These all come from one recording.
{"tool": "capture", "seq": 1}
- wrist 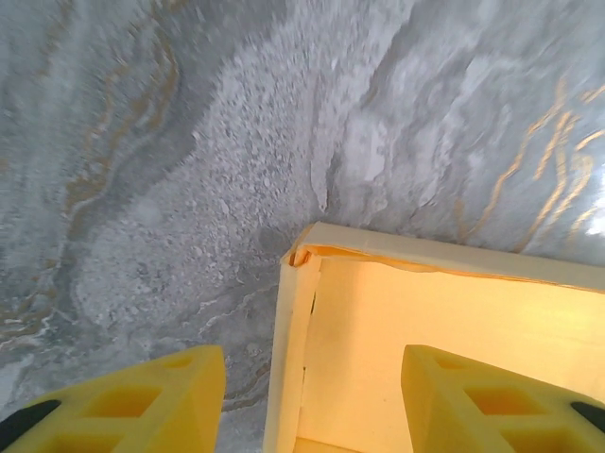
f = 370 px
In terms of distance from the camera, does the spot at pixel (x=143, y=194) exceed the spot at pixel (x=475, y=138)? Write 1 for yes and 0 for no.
1
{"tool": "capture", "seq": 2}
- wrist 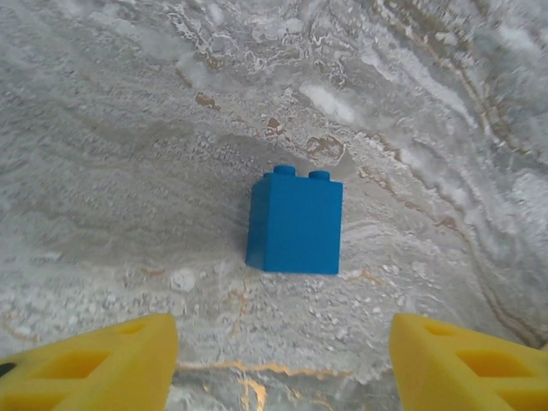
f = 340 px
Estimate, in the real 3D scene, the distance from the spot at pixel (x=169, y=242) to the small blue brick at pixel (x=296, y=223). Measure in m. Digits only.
0.058
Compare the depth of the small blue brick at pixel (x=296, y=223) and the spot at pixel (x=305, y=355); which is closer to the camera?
small blue brick at pixel (x=296, y=223)
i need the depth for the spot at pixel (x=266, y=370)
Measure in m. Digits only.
0.156
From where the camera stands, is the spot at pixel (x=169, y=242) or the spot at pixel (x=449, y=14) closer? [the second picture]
spot at pixel (x=169, y=242)
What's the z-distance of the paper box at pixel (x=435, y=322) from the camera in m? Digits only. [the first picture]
0.141
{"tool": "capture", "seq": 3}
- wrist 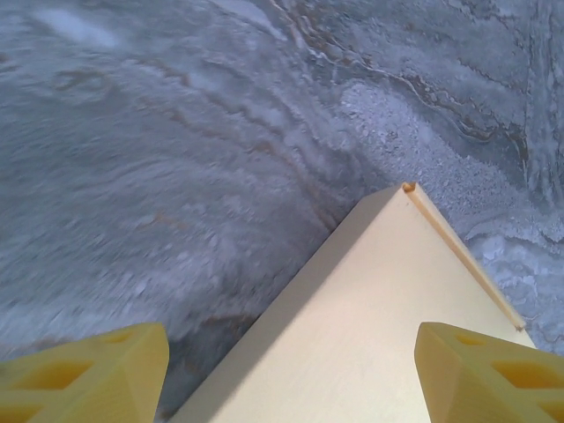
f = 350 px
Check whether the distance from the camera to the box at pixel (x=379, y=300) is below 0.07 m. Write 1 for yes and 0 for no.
0
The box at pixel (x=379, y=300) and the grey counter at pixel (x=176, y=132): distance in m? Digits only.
0.121
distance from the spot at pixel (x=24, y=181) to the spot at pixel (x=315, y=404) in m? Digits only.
0.147
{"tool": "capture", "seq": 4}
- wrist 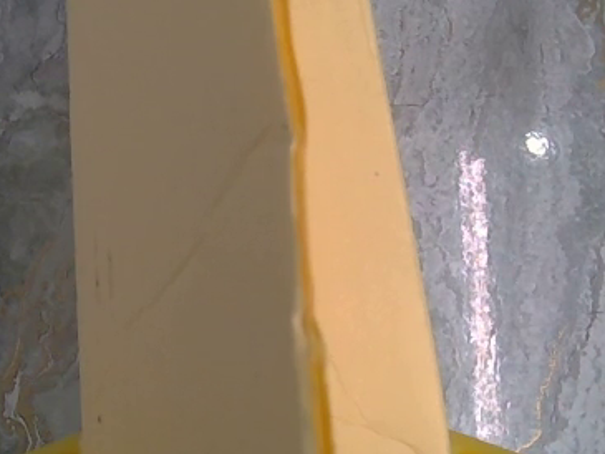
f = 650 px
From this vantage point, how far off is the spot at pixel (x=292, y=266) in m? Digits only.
0.064
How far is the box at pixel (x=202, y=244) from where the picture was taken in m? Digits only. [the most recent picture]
0.067
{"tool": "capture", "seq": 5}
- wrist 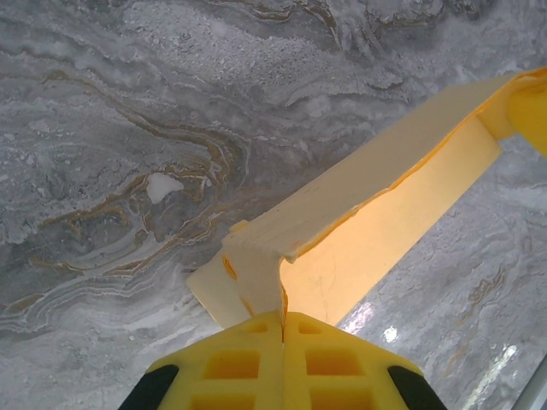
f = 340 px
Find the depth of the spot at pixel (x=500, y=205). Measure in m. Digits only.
0.309
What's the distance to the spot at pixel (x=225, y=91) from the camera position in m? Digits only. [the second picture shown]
0.161
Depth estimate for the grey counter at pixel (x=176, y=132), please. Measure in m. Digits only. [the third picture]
0.165
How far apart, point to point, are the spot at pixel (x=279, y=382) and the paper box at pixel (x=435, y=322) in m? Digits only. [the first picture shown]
0.065
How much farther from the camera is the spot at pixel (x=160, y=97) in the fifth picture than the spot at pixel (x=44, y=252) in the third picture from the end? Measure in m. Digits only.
0.081
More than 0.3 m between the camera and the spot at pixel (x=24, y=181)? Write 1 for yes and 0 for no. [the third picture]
0
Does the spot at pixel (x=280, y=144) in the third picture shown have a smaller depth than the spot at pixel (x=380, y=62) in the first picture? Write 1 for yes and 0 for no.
0
